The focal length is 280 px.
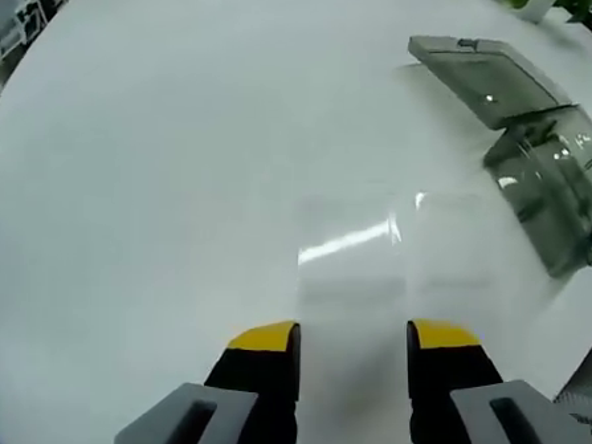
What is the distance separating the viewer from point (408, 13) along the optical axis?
0.874 feet

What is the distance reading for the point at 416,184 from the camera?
16.5cm

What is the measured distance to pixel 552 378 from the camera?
10.6cm

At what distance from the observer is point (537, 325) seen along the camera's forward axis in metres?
0.124

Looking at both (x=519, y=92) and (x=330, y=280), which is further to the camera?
(x=519, y=92)

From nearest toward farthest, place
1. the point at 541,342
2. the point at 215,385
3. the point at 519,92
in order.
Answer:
the point at 215,385, the point at 541,342, the point at 519,92

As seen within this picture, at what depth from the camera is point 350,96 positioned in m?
0.195

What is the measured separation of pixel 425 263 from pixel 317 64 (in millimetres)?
181

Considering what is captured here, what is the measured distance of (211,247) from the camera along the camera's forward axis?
15.0 cm

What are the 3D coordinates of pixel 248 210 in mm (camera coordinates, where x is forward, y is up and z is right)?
(159, 7, -27)

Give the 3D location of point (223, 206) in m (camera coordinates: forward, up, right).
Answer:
(0.160, 0.009, -0.043)

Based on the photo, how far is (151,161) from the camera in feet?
0.566

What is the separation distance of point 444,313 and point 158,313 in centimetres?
15.8

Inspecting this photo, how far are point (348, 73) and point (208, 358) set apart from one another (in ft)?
0.744

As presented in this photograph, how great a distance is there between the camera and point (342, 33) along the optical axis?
0.766 feet

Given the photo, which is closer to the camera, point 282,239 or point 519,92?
point 282,239

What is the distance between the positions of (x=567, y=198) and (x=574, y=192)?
1.8 centimetres

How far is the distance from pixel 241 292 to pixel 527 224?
19.7 centimetres

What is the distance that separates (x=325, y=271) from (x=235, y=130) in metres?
0.111

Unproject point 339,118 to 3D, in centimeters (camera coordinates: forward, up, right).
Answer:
(18.6, 7.3, 2.9)

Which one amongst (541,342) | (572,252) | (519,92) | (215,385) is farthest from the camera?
(519,92)

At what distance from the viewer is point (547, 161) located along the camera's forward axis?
0.174 meters

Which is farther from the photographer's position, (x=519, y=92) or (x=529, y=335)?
(x=519, y=92)
